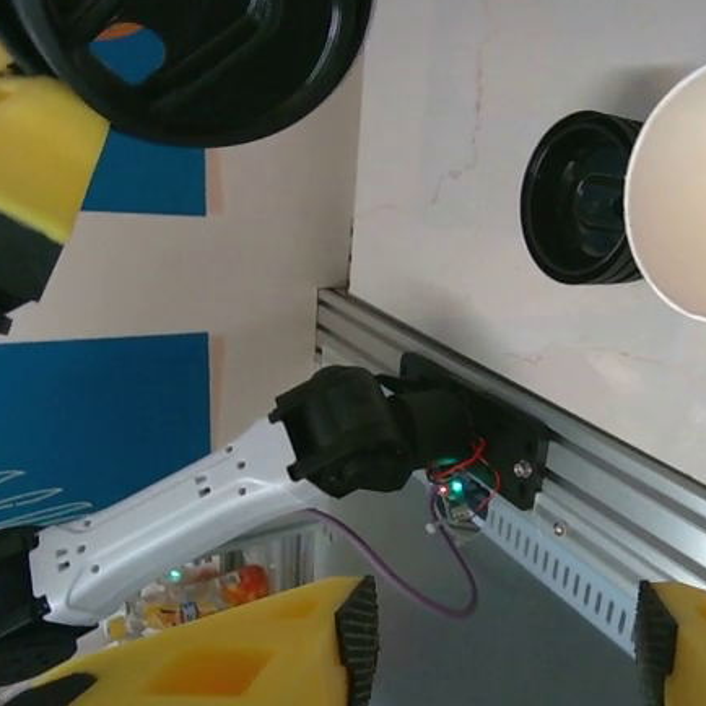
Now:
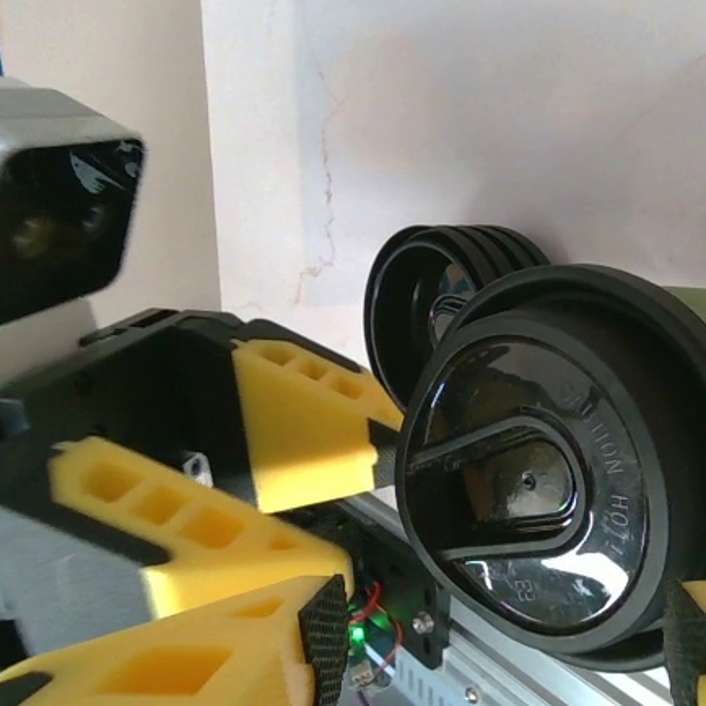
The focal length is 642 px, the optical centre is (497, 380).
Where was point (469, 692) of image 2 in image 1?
[556, 526]
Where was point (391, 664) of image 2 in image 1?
[482, 515]
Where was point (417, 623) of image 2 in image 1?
[517, 468]
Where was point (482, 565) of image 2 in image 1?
moved
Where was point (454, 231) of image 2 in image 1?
[612, 118]
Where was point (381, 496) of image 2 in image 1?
[494, 368]
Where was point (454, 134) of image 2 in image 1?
[605, 52]
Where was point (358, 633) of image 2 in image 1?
[461, 483]
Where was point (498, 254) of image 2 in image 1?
hidden
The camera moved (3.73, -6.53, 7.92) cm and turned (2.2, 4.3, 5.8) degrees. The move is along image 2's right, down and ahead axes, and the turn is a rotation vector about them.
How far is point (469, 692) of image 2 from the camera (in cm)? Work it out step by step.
Match in image 1: (556, 526)
Lens distortion: small
With the camera's turn undone = (556, 526) rotated by (-2.2, -4.3, -5.8) degrees = (524, 547)
Shift in y = 547 - 692 = -145 px
Pixels from centre = 547 - 380 = 167 px
Depth = (focal length × move down - pixels from centre × move ahead) / shift = (642 × (-6.53) - 167 × 7.92) / (-145) = (-4192.26 - 1322.64) / (-145) = -5514.9 / (-145) = 38.0 cm
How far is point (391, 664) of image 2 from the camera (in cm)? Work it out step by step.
Match in image 1: (482, 515)
Lens distortion: small
With the camera's turn undone = (482, 515) rotated by (-2.2, -4.3, -5.8) degrees = (449, 545)
Shift in y = 545 - 664 = -119 px
Pixels from centre = 545 - 380 = 165 px
Depth = (focal length × move down - pixels from centre × move ahead) / shift = (642 × (-6.53) - 165 × 7.92) / (-119) = (-4192.26 - 1306.8) / (-119) = -5499.06 / (-119) = 46.2 cm
